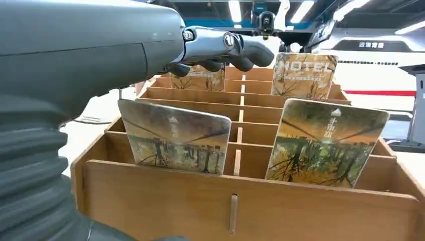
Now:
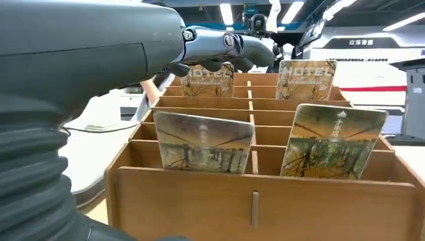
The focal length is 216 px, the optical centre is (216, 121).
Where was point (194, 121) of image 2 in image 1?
[163, 112]
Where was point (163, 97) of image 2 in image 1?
[150, 88]
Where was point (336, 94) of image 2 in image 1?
[336, 93]
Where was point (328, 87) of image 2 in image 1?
[328, 84]
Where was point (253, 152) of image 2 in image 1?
[237, 151]
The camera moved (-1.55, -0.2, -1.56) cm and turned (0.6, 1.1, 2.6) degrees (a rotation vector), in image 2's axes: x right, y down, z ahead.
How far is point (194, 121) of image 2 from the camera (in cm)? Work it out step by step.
In image 1: (163, 112)
Lens distortion: small
Corrected for the turn = (163, 112) rotated by (-0.6, -1.1, -2.6) degrees = (158, 117)
Shift in x = 158 − 194 = -36 px
Pixels from centre = 158 − 216 = -58 px
Depth = (focal length × move right − pixels from centre × move ahead) / shift = (216 × (-1.55) − (-58) × (-1.56)) / (-36) = (-334.8 − 90.48) / (-36) = -425.28 / (-36) = 11.8 cm
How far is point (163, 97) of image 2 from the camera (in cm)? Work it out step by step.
In image 1: (150, 88)
Lens distortion: small
Corrected for the turn = (150, 88) rotated by (-0.6, -1.1, -2.6) degrees = (144, 93)
Shift in x = 144 − 163 = -19 px
Pixels from centre = 144 − 216 = -72 px
Depth = (focal length × move right − pixels from centre × move ahead) / shift = (216 × (-1.55) − (-72) × (-1.56)) / (-19) = (-334.8 − 112.32) / (-19) = -447.12 / (-19) = 23.5 cm
